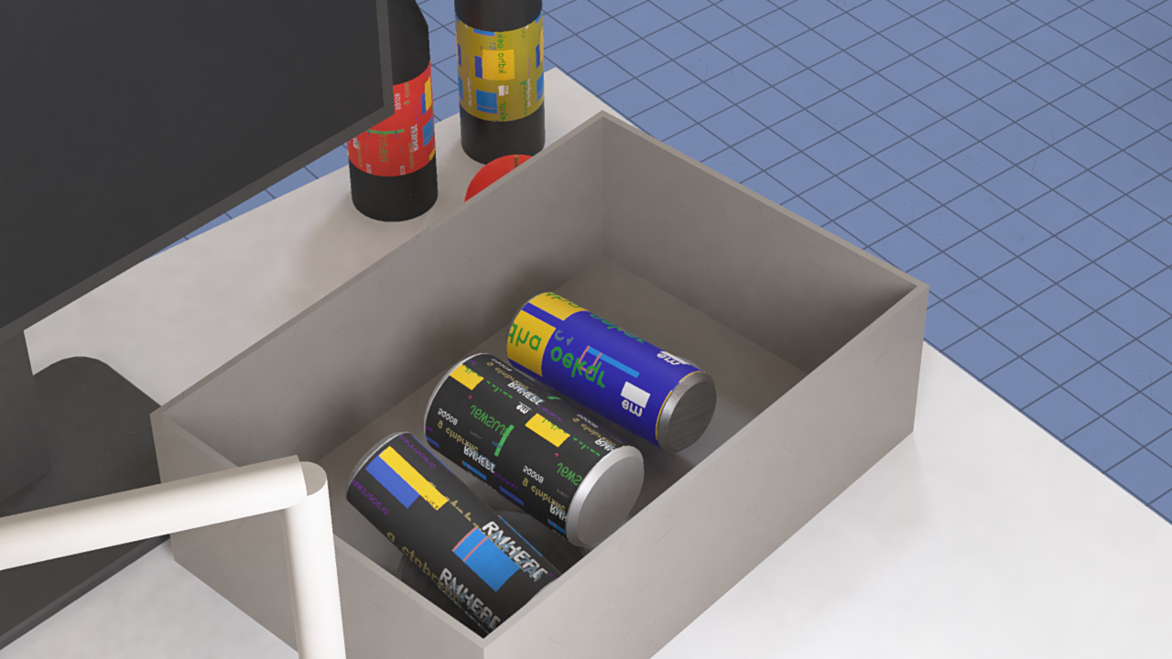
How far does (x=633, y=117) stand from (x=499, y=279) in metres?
1.22

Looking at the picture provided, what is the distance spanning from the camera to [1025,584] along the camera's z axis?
4.854ft

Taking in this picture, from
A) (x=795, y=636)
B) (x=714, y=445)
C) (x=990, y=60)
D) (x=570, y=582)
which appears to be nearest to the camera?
(x=570, y=582)

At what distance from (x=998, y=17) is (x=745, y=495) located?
1.64 metres

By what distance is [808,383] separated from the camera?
143.3 centimetres

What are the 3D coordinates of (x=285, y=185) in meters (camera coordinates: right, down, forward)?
(-0.325, -0.156, 2.731)

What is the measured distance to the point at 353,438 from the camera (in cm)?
157.0

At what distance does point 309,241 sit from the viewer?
1.72 metres

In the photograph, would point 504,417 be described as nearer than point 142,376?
Yes

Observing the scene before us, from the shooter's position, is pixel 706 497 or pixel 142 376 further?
pixel 142 376

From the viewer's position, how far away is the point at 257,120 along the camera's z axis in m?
1.51

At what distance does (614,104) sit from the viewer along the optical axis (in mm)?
2835

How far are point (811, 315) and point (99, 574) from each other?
46.3 cm

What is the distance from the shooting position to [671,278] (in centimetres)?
166.0

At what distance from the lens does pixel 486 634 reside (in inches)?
56.84

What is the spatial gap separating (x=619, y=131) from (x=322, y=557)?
22.07 inches

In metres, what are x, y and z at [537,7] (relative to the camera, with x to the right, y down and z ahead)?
(-0.033, -0.217, 1.707)

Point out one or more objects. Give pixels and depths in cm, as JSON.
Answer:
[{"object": "can", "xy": [611, 372], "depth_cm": 151.9}]
